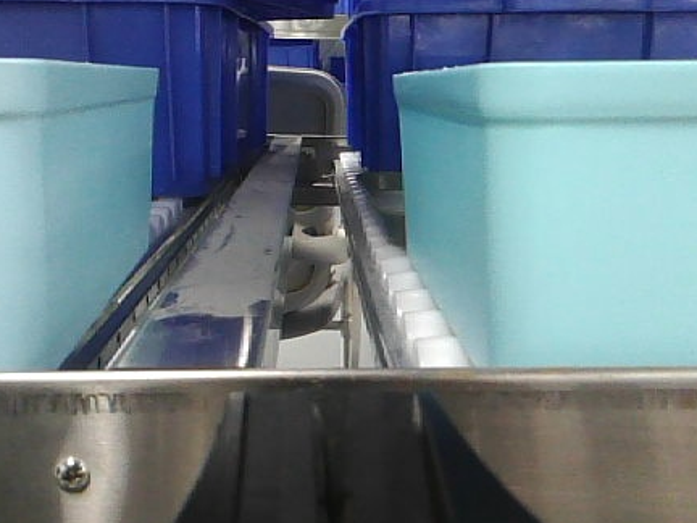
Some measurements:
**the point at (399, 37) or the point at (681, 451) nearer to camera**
The point at (681, 451) is the nearer one.

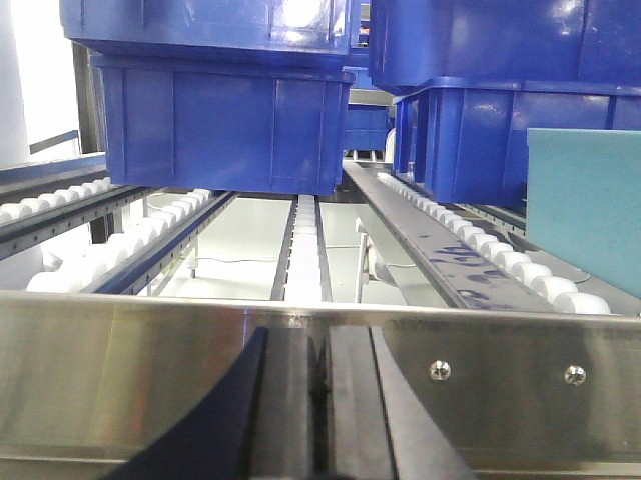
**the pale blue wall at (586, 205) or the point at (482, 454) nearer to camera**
The point at (482, 454) is the nearer one.

